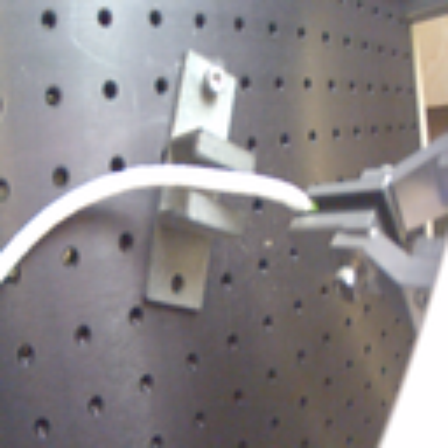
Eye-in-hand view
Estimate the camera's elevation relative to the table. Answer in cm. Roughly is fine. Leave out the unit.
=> 14
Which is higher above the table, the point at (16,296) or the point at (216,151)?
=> point at (216,151)
